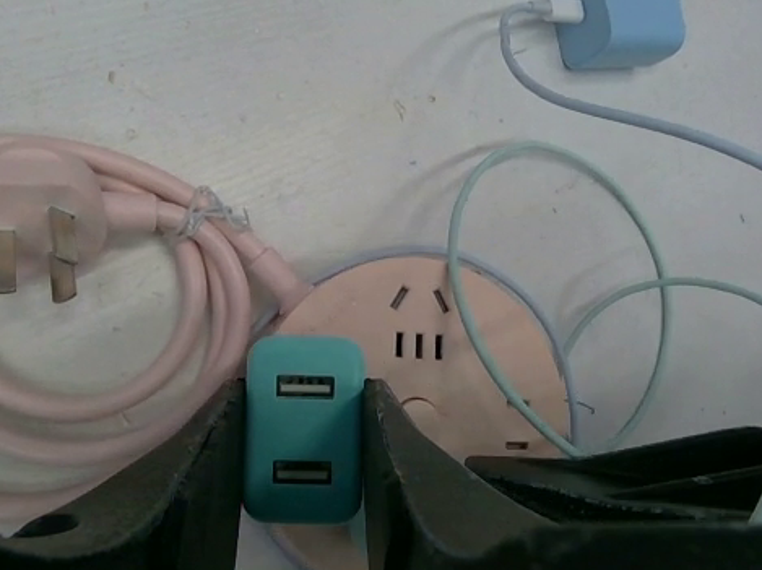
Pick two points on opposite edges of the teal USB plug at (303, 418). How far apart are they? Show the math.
Physical size ≈ 3.8 cm
Edges: (301, 521), (306, 336)
Size in the image = √((306 - 301)² + (521 - 336)²) = 185 px
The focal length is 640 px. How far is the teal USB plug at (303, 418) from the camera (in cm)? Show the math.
Distance from the camera = focal length · physical size / size in the image = 640 · 3.8 / 185 = 13.1 cm
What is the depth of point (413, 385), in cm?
18.6
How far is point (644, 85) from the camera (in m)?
0.281
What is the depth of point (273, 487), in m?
0.130
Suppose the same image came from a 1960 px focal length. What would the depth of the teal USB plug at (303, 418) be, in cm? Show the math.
Distance from the camera = focal length · physical size / size in the image = 1960 · 3.8 / 185 = 40.3 cm
